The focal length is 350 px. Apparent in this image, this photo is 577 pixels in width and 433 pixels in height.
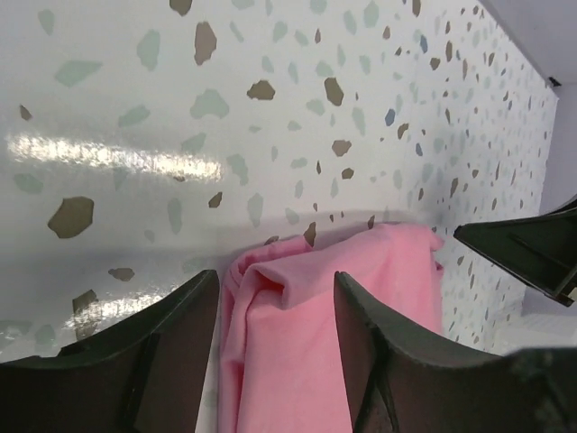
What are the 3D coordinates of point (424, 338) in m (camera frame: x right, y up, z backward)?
(0.029, -0.027, -0.079)

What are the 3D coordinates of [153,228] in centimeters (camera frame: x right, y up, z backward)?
(-6.7, -0.4, -16.7)

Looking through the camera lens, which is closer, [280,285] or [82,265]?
[82,265]

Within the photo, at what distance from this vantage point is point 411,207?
330mm

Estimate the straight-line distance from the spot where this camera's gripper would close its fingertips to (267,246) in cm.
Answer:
6.4

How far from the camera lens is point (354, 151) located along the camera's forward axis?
26.1cm

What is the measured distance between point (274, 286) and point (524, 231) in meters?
0.217

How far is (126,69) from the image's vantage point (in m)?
0.150

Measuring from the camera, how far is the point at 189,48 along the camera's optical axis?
16.7 cm

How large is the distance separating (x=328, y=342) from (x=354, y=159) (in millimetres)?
131

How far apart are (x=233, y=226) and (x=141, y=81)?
0.279 feet

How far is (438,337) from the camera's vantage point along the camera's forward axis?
0.081m

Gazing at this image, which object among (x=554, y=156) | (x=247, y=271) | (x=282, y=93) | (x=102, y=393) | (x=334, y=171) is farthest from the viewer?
(x=554, y=156)

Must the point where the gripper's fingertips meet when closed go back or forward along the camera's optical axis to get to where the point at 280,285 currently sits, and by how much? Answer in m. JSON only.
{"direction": "forward", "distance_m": 0.034}

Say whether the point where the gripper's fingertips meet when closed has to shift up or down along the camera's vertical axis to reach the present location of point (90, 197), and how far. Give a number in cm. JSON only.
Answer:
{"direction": "up", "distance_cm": 3.4}

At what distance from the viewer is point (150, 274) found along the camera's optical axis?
0.169m

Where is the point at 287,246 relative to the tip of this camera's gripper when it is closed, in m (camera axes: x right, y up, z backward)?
(0.004, 0.008, -0.069)

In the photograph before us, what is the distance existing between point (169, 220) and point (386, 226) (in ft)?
0.515

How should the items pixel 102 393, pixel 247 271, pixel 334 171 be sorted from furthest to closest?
pixel 334 171 > pixel 247 271 > pixel 102 393

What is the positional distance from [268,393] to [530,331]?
0.517 m

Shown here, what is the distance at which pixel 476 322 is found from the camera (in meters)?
0.502

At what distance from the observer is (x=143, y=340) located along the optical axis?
0.078m

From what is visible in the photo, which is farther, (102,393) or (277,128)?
(277,128)

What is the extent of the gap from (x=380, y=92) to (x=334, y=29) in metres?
0.064

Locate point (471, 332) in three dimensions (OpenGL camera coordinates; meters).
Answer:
(0.253, -0.161, -0.496)

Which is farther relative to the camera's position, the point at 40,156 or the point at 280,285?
the point at 280,285

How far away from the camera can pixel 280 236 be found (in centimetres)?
22.3
